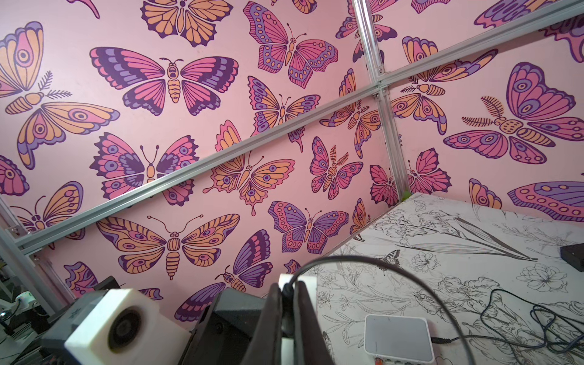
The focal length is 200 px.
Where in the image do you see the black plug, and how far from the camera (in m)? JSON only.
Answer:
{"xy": [286, 288], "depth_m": 0.087}

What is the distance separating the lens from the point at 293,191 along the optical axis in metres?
0.648

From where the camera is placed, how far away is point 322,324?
44.6 centimetres

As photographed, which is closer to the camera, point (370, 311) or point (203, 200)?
point (370, 311)

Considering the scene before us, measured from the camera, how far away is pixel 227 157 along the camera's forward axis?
541 mm

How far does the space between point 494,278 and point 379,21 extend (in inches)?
26.81

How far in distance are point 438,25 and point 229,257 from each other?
79.0cm

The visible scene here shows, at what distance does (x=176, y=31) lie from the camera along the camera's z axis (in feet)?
1.648

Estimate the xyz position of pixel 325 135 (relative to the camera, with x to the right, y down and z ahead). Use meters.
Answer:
(0.126, -0.129, 0.667)

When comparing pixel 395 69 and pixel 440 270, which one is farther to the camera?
pixel 395 69

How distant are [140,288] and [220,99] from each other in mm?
506

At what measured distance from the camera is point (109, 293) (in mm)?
126

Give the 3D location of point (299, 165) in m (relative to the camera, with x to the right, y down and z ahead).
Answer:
(0.040, -0.034, 0.646)

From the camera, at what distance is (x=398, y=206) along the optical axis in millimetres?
697

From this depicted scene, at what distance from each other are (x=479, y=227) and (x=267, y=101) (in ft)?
2.047

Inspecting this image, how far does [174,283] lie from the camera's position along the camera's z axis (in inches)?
21.96

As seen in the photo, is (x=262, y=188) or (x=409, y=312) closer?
(x=409, y=312)

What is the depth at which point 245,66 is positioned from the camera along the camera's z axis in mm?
565
